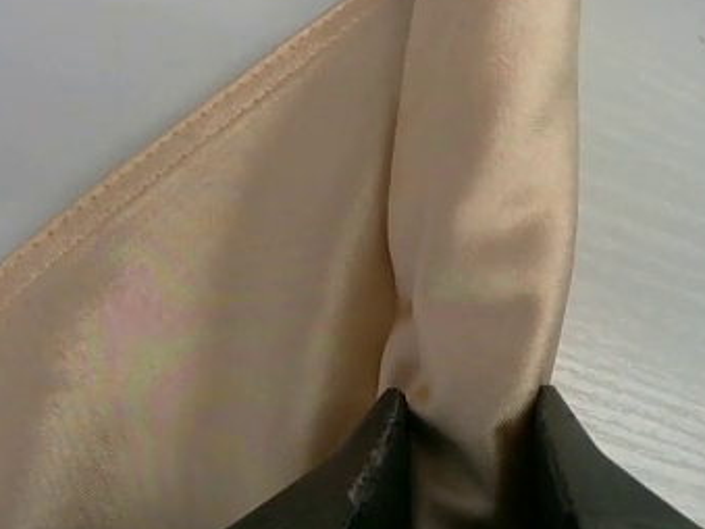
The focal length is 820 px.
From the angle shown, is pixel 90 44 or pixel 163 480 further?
pixel 90 44

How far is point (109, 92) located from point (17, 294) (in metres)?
0.044

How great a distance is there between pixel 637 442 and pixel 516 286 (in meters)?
0.053

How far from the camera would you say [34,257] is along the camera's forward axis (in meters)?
0.162

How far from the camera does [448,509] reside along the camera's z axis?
130 millimetres

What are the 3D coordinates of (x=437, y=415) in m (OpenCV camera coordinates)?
(0.014, 0.025, 0.133)

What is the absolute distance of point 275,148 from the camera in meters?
0.173

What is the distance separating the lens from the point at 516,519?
5.02 inches

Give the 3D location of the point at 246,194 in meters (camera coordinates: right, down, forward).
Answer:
(-0.021, -0.014, 0.170)

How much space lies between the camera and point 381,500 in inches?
3.96

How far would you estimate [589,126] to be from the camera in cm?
18.2

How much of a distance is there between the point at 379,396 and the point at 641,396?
57 millimetres

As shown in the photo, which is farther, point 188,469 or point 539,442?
point 188,469

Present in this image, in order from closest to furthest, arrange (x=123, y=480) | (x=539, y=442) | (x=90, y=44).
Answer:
(x=539, y=442), (x=123, y=480), (x=90, y=44)

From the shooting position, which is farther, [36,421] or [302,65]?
[302,65]

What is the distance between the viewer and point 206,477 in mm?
154

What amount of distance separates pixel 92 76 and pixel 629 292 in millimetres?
120

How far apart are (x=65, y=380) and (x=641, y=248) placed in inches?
4.72

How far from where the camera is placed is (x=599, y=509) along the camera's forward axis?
8.9 cm

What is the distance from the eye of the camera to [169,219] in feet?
0.548

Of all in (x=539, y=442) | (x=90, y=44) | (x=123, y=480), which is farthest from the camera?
(x=90, y=44)

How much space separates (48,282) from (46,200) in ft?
0.053

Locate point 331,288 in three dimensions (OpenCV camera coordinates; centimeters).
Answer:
(-0.4, 0.5, 16.6)
